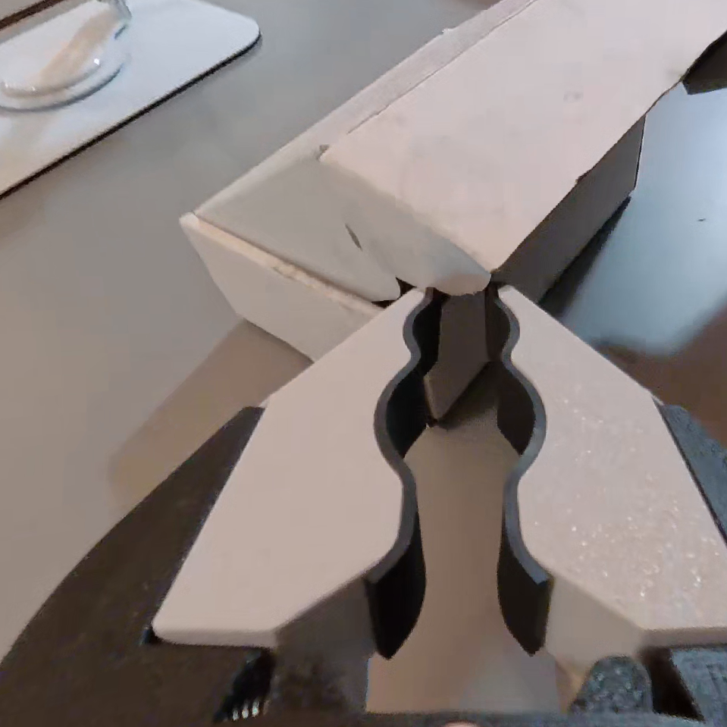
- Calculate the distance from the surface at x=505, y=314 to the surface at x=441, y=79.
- 68 mm
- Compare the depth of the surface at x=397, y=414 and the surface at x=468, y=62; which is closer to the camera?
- the surface at x=397, y=414
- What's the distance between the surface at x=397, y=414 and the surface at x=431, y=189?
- 59 mm
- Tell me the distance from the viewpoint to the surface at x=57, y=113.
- 404 mm
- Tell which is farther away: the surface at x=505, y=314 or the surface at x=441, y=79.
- the surface at x=441, y=79
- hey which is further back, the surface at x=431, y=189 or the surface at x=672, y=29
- the surface at x=672, y=29
